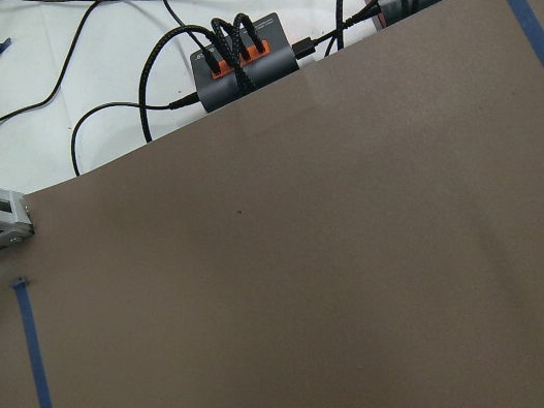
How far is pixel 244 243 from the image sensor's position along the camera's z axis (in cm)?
32.7

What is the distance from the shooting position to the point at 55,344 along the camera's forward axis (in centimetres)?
34.9

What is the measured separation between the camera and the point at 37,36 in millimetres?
550

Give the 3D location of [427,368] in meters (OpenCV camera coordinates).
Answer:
(0.092, 0.097, 0.283)

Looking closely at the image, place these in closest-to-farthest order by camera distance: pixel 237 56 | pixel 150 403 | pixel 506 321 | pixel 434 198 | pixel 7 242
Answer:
pixel 506 321
pixel 434 198
pixel 150 403
pixel 7 242
pixel 237 56

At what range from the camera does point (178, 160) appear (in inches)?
13.82

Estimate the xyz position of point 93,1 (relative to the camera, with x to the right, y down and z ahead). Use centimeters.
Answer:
(-20.3, -23.0, 53.8)

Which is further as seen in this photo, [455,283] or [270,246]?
[270,246]

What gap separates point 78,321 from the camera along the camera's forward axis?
347mm

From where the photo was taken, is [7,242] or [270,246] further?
[7,242]

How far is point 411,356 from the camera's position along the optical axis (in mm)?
287

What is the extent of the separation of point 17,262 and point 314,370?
246mm

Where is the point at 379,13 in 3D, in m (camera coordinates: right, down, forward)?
(0.092, -0.164, 0.415)

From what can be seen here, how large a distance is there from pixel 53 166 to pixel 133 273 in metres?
0.23

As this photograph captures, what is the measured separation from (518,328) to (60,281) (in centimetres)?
31.3

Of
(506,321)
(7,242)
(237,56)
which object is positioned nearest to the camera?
(506,321)

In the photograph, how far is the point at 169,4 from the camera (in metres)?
0.51

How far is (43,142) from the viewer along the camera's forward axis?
51.8cm

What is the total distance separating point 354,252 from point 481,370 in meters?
0.10

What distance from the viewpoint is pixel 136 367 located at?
1.078 feet

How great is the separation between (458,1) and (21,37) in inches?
19.15

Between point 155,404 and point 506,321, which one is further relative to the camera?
point 155,404

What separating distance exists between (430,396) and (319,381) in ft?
0.21
